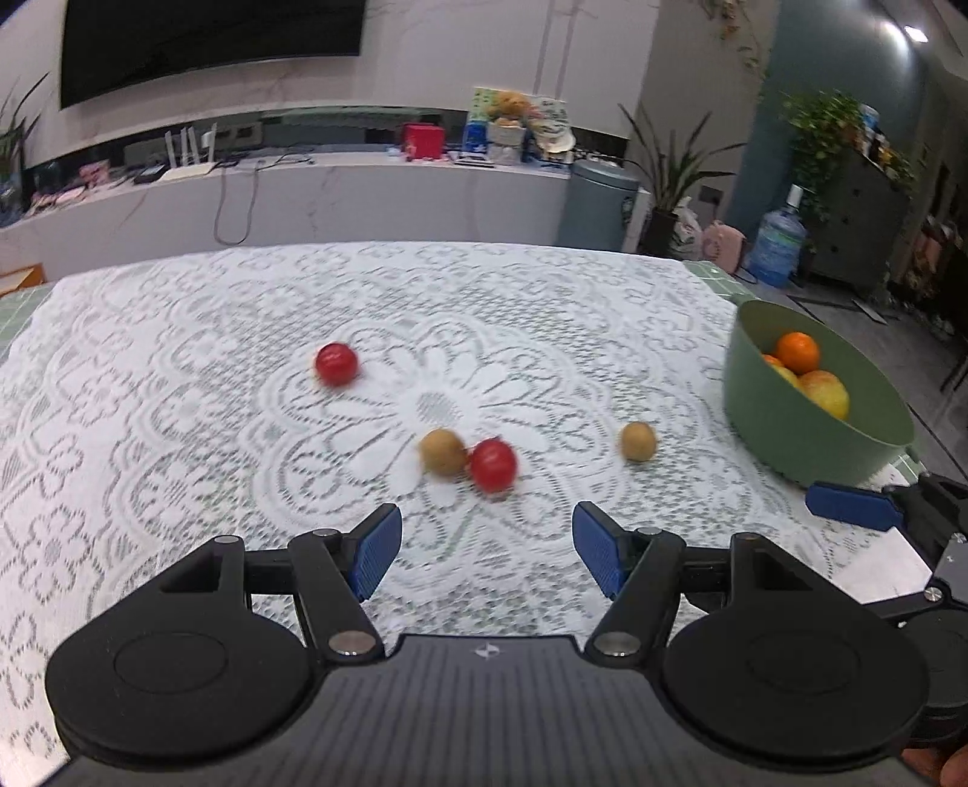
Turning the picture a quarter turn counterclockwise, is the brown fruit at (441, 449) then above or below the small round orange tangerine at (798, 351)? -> below
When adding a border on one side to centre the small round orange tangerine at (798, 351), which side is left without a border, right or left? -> left
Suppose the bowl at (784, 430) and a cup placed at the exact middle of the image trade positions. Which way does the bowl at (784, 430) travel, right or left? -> left
